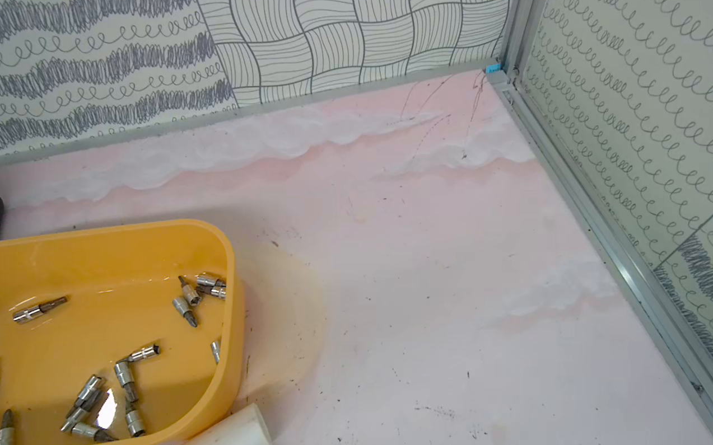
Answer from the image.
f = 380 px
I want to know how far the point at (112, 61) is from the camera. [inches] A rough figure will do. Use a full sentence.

The depth of the point at (112, 61) is 18 in.

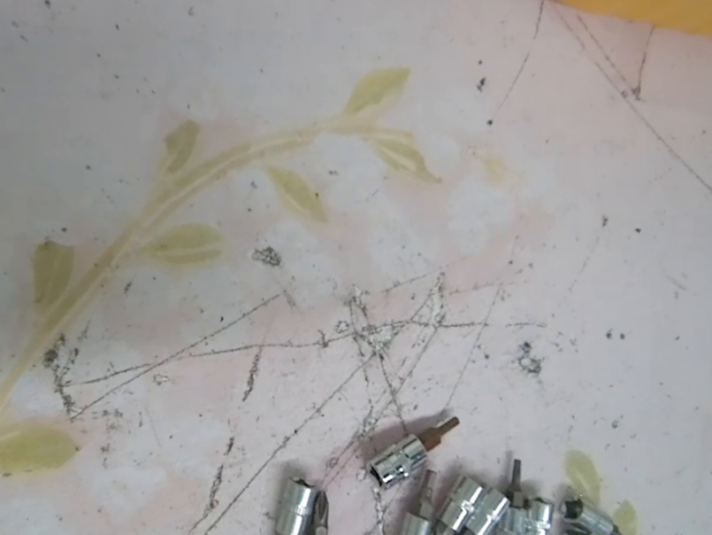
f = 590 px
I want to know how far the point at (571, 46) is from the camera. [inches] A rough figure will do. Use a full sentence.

The depth of the point at (571, 46) is 10 in.

